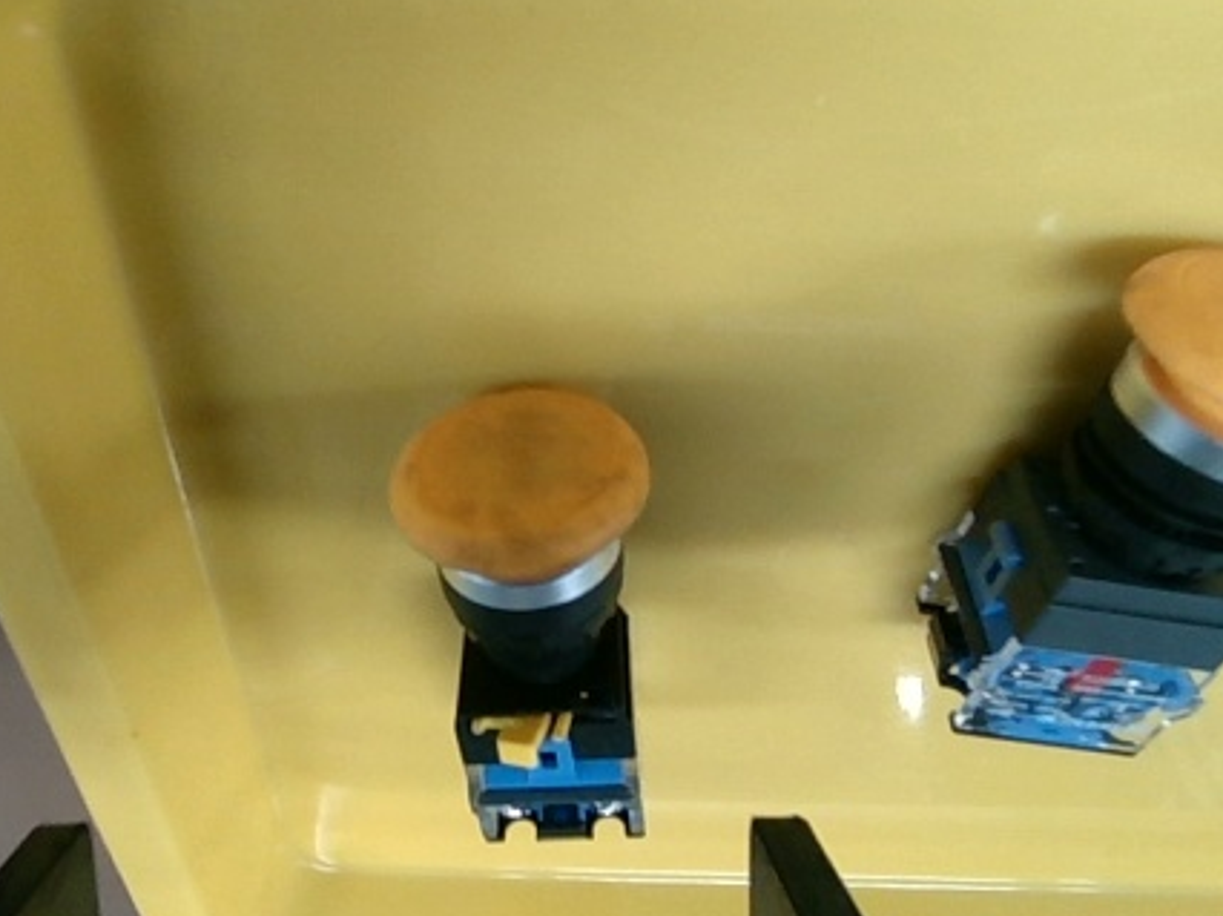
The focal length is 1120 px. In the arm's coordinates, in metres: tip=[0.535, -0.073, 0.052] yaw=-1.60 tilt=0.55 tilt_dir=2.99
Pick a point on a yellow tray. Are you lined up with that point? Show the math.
Yellow tray: pixel (239, 113)
Where the gripper would land: (438, 722)
Offset right in the picture ≈ -0.028 m
Offset up in the picture ≈ 0.089 m
Picture right, in the arm's axes = (cos(yaw), sin(yaw)) = (cos(-1.60), sin(-1.60)) = (-0.029, -1.000)
Picture up, in the arm's axes = (-sin(yaw), cos(yaw)) = (1.000, -0.029)
Move = offset right · picture right + offset up · picture up = -0.028 · (-0.029, -1.000) + 0.089 · (1.000, -0.029) = (0.090, 0.025) m
Target = tip + move = (0.535, -0.073) + (0.090, 0.025) = (0.625, -0.048) m
Length of the move = √(0.090² + 0.025²) = 0.093 m
Lined up (within 0.02 m)? 0.093 ≥ 0.02, so no
